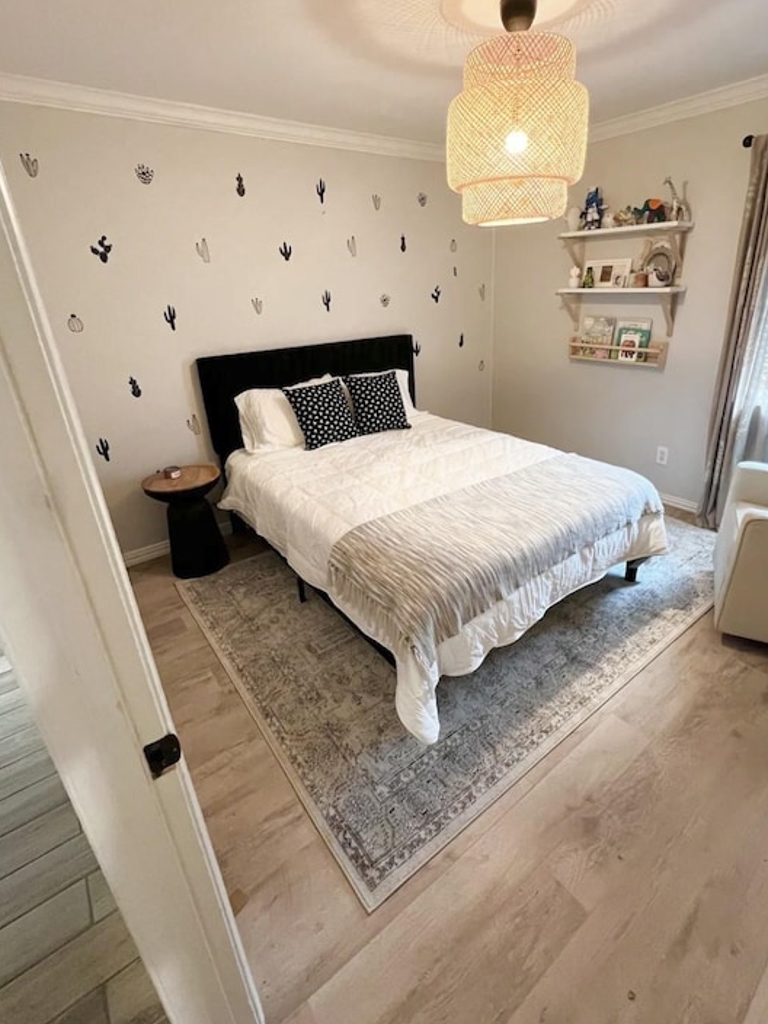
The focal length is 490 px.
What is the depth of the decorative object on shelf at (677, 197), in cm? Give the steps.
Endpoints: (670, 177), (675, 221)
True size ≈ 26.2 cm
Size in pixels = √((675 − 670)² + (221 − 177)²) = 44 px
Distance from the camera = focal length × true size / size in pixels = 490 × 26.2 / 44 = 291.8 cm
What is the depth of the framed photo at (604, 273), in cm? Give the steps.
Endpoints: (582, 275), (631, 273)
True size ≈ 32.2 cm
Size in pixels = √((631 − 582)² + (275 − 273)²) = 49 px
Distance from the camera = focal length × true size / size in pixels = 490 × 32.2 / 49 = 322.0 cm
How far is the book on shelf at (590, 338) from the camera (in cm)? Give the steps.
Endpoints: (593, 315), (593, 362)
True size ≈ 33.0 cm
Size in pixels = 362 − 315 = 47 px
Distance from the camera = focal length × true size / size in pixels = 490 × 33.0 / 47 = 344.0 cm
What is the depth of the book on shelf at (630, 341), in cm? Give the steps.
Endpoints: (632, 321), (632, 363)
True size ≈ 27.9 cm
Size in pixels = 363 − 321 = 42 px
Distance from the camera = focal length × true size / size in pixels = 490 × 27.9 / 42 = 325.5 cm
